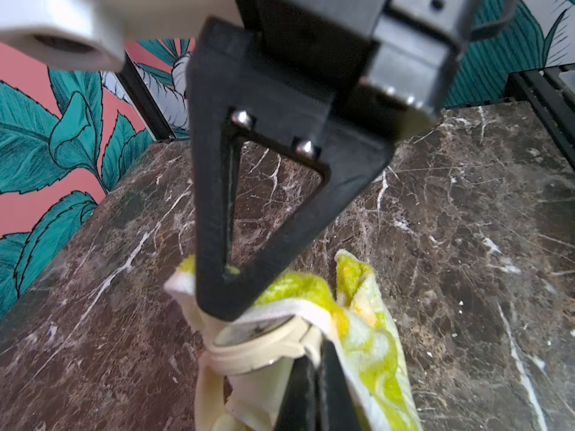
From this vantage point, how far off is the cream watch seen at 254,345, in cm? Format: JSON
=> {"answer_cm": 9.9}
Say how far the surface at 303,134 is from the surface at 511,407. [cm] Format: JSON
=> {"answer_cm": 25.6}
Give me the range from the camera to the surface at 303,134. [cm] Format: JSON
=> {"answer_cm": 8.0}
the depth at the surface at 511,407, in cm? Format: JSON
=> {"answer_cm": 21.1}
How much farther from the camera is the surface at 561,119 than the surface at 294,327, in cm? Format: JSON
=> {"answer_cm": 26.5}
